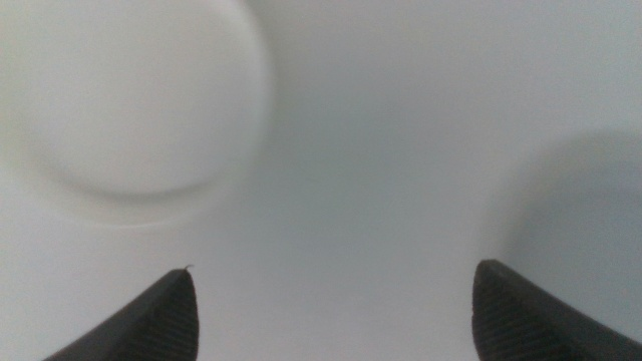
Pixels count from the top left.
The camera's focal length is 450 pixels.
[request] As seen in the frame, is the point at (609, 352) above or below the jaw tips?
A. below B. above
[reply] A
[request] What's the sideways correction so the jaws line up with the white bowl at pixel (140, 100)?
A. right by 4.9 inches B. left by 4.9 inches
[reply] B
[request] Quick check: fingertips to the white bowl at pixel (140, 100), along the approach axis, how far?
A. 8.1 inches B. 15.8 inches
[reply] A
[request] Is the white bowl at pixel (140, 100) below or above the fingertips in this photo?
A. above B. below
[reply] A
